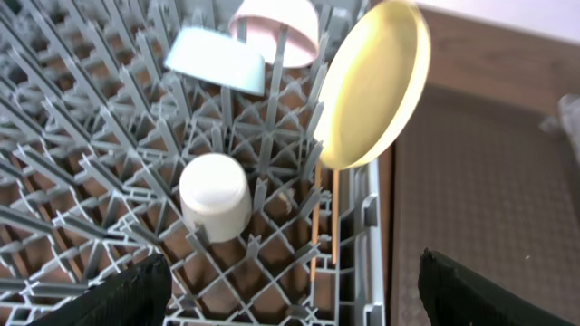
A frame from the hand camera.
- Depth to the cup seen at (214, 190), please.
- 24.7 centimetres.
- Does the TCP fall short of the thin wooden chopstick seen at (314, 232) after 30 centimetres along its heading? Answer yes or no.
- No.
- Figure out whether the cup seen at (214, 190) lies left or right of the hand.
- Left.
- Left of the end effector or right of it, where's the thin wooden chopstick seen at (314, 232)?
- Right.
